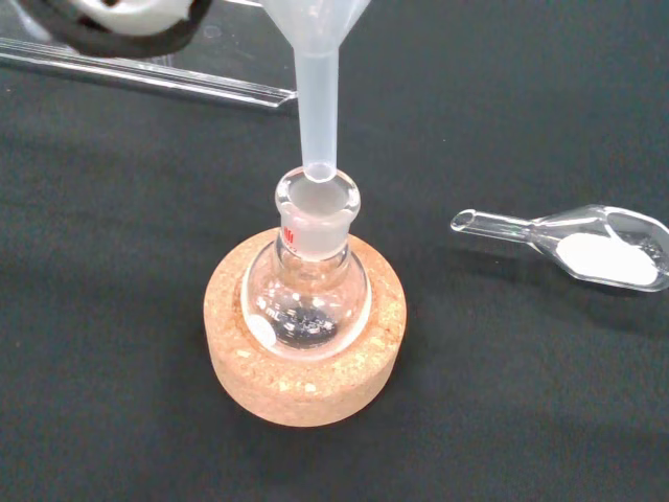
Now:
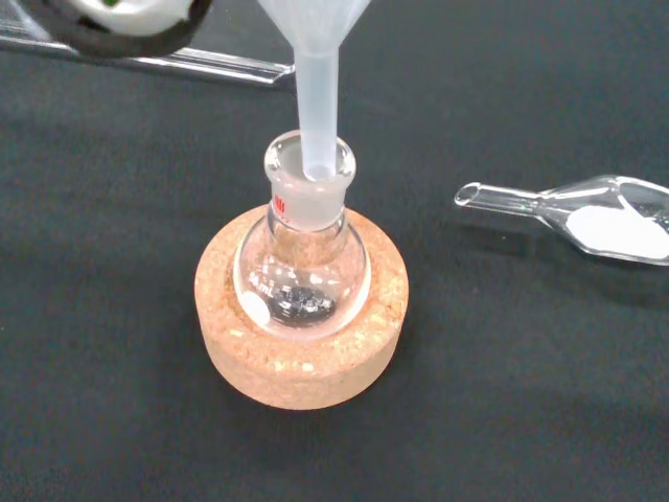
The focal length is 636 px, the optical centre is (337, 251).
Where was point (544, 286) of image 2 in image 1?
[534, 309]
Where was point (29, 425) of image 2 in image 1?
[44, 438]
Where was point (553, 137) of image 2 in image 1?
[545, 164]
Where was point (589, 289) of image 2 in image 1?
[577, 313]
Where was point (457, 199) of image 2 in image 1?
[453, 224]
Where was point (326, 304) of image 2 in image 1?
[328, 326]
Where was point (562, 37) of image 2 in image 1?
[556, 66]
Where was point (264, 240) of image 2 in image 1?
[272, 265]
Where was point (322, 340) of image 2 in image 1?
[324, 361]
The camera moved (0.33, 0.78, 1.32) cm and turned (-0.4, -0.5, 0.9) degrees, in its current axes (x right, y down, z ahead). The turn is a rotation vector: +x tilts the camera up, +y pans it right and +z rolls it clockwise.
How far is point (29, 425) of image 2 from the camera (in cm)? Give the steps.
Same point in image 1: (44, 438)
Lens distortion: small
With the camera's turn undone = (44, 438) rotated by (0.4, 0.5, -0.9) degrees = (54, 437)
Disparity in x = 54 - 29 = 25 px
Pixels from centre = 54 - 337 = -283 px
Depth = (focal length × move right - pixels from centre × move ahead) / disparity = (636 × 0.33 - (-283) × 1.32) / 25 = (209.88 - (-373.56)) / 25 = 583.44 / 25 = 23.3 cm
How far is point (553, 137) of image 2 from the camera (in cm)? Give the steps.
Same point in image 1: (545, 164)
Lens distortion: small
With the camera's turn undone = (545, 164) rotated by (0.4, 0.5, -0.9) degrees = (550, 156)
Disparity in y = 156 - 137 = 19 px
Pixels from centre = 156 - 251 = -95 px
Depth = (focal length × move down - pixels from centre × move ahead) / disparity = (636 × 0.78 - (-95) × 1.32) / 19 = (496.08 - (-125.4)) / 19 = 621.48 / 19 = 32.7 cm
